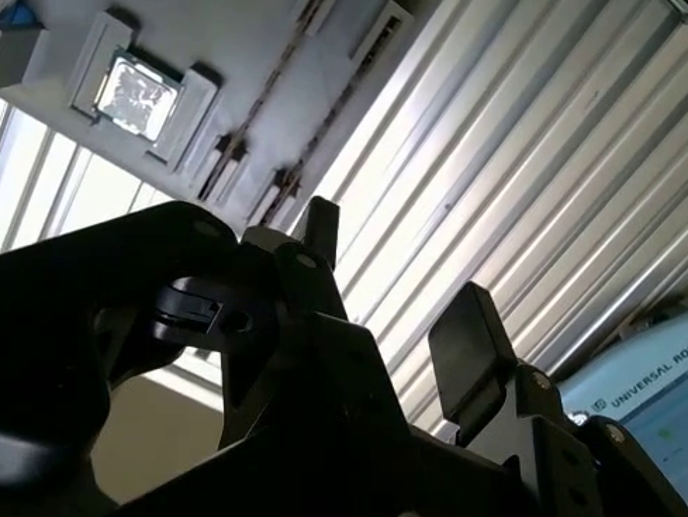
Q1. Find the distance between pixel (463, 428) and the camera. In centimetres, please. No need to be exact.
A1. 12 centimetres.

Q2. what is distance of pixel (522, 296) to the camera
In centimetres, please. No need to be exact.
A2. 37 centimetres.

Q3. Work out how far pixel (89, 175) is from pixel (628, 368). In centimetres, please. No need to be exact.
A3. 35 centimetres.

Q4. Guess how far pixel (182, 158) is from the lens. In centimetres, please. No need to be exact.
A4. 32 centimetres.

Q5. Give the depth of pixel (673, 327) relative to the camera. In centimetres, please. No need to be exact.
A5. 34 centimetres.

